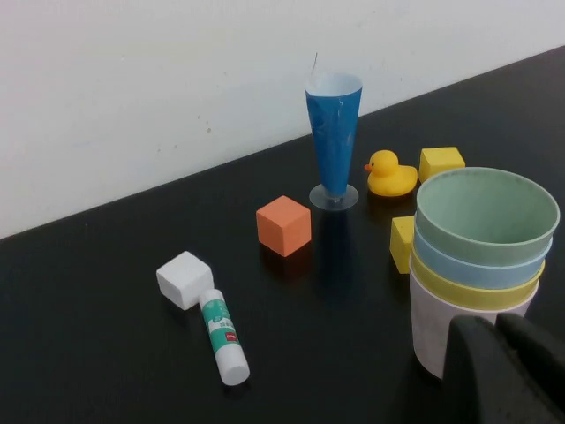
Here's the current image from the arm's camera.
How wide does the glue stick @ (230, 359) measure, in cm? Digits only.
1.8

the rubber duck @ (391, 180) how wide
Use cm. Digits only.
5.3

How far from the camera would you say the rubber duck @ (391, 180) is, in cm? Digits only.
57.0

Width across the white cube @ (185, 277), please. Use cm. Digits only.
4.2

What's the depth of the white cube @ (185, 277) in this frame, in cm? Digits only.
45.1

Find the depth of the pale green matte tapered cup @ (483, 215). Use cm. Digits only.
35.5

